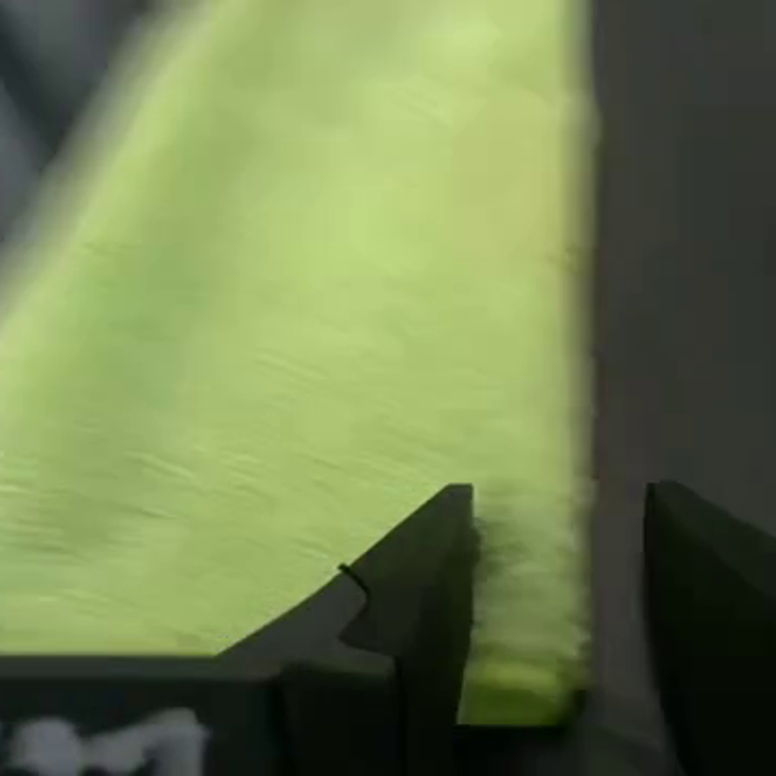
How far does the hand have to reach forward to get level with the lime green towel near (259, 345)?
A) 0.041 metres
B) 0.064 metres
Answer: A)
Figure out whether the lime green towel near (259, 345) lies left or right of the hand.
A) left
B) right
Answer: A)
